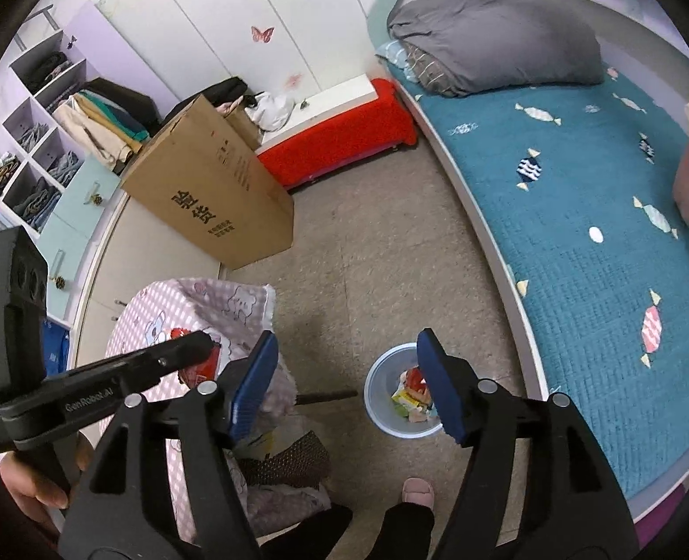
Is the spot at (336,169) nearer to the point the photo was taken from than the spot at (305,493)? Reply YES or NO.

NO.

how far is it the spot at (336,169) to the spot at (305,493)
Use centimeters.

156

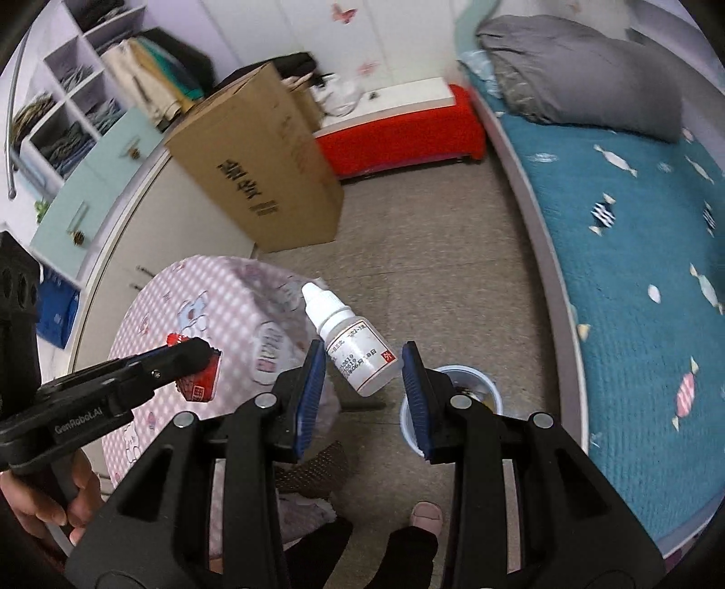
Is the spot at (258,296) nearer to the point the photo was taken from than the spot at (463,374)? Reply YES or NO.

YES.

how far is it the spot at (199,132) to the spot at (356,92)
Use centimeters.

83

